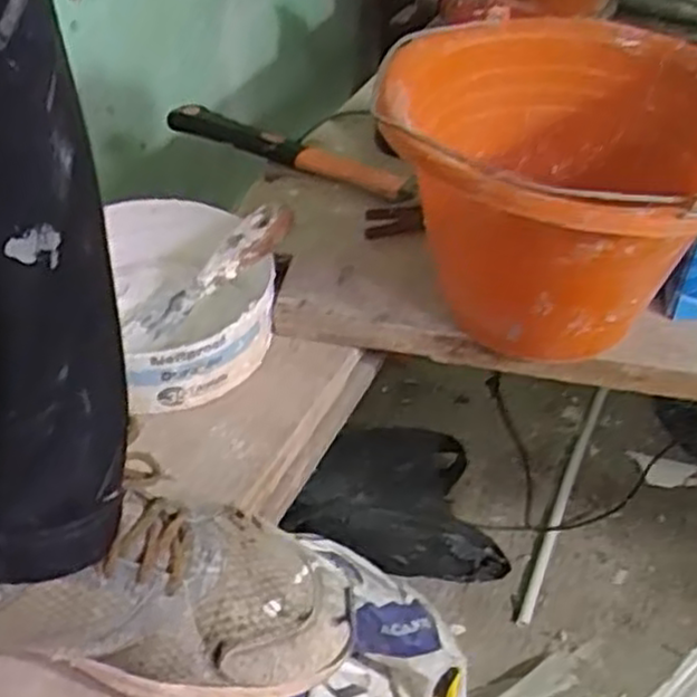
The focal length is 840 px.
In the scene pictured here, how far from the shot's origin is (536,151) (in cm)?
65.6

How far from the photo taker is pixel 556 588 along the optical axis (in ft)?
4.550

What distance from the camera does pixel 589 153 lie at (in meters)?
0.656

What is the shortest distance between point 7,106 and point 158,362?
1.021ft

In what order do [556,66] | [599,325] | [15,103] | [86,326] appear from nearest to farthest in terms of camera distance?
[15,103]
[86,326]
[599,325]
[556,66]

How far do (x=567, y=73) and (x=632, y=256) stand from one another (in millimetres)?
197

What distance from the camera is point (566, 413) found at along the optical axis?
166.2 cm

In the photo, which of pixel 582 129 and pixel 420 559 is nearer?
pixel 582 129

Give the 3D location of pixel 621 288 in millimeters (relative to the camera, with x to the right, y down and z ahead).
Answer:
(174, -38, 532)

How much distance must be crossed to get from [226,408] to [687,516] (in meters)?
1.150

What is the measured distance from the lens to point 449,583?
139.6 centimetres

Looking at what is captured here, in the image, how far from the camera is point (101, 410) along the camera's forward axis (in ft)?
1.135

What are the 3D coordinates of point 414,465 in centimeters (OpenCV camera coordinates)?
(11.5, 20.3, 144.3)

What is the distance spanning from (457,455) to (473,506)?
12.4 cm

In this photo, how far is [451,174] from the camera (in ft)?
1.555

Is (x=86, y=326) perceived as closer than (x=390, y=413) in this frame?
Yes

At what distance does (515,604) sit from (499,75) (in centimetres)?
100.5

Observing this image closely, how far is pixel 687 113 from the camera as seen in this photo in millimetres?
602

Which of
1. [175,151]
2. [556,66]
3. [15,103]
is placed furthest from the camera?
[175,151]

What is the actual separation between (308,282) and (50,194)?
38.8cm

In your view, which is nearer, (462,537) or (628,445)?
(462,537)

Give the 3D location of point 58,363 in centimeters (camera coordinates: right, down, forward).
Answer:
(-11.0, 0.6, 32.0)

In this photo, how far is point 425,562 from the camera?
131.8cm
